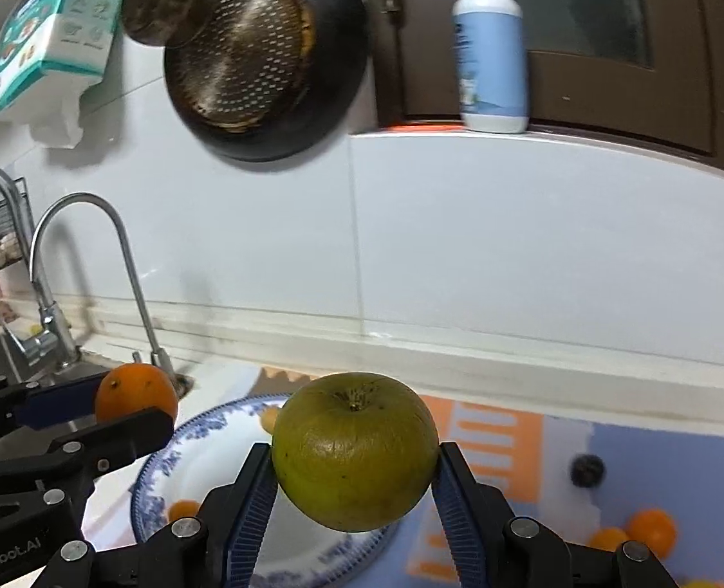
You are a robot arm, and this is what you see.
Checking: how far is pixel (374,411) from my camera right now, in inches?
4.0
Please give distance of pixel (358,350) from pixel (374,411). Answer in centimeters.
30.9
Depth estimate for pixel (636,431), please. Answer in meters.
0.291
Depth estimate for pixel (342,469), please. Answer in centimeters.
9.2
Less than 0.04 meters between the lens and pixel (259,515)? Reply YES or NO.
NO
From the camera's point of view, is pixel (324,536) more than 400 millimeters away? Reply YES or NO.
NO
